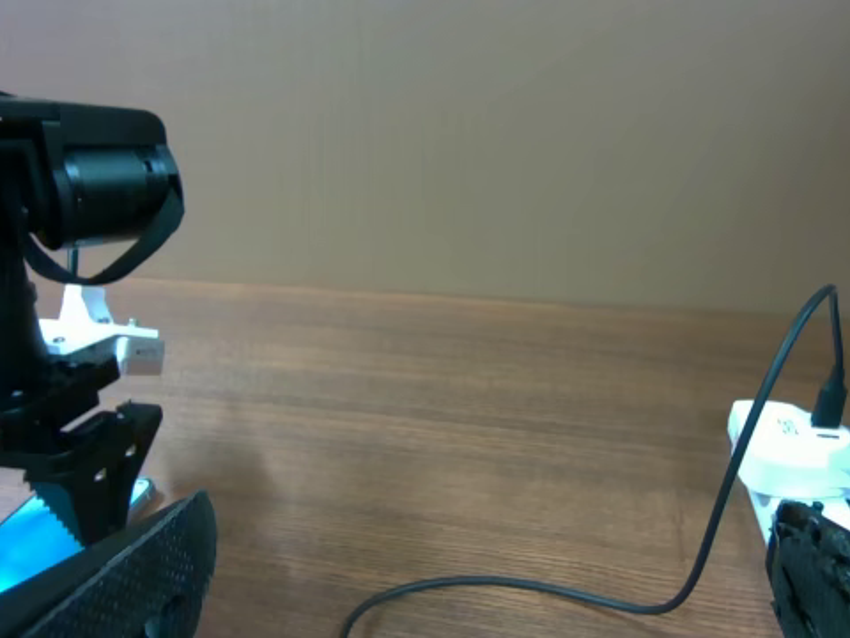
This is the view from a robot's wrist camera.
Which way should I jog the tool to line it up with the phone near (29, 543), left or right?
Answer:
left
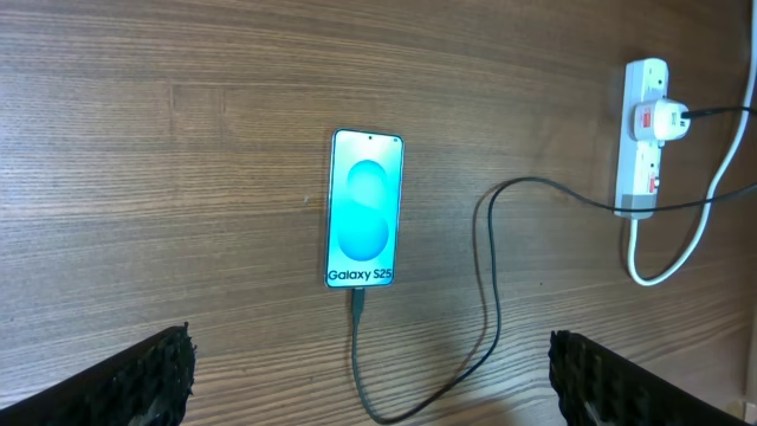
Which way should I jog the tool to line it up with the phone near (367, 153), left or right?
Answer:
left
